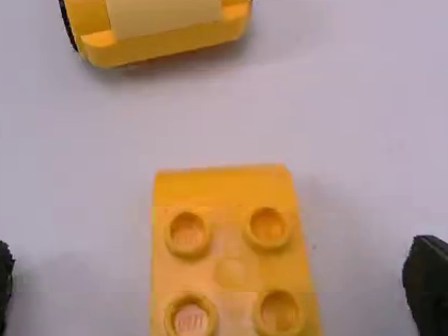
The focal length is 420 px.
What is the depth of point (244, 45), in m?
0.150
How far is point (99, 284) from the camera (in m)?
0.102
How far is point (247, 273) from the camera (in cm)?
8.0
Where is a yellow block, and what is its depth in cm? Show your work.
Location: (234, 299)
Edge pixels: (152, 263), (307, 263)
Size in the image = 307 - 152 = 155 px
Physical size ~ 3.0 cm
Distance = focal length * physical size / size in the image = 420 * 3.0 / 155 = 8.1 cm
